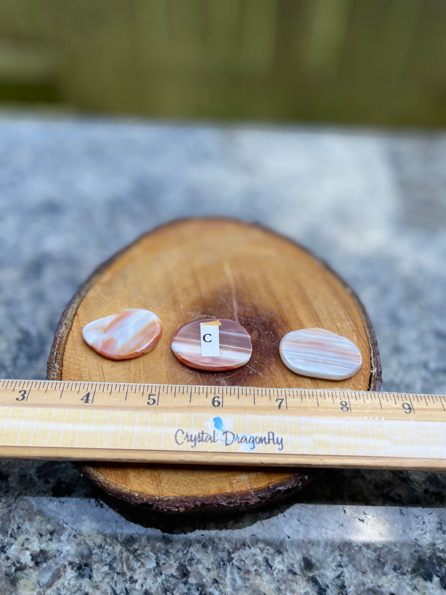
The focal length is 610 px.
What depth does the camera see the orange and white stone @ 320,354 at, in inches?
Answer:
Approximately 9.6 in
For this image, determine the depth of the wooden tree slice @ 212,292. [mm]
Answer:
Approximately 271 mm
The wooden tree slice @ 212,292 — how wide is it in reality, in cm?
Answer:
Approximately 13.2 cm
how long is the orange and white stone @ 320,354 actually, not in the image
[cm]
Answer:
Approximately 3.4 cm
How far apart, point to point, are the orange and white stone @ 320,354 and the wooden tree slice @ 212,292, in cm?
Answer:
Approximately 5.7 cm
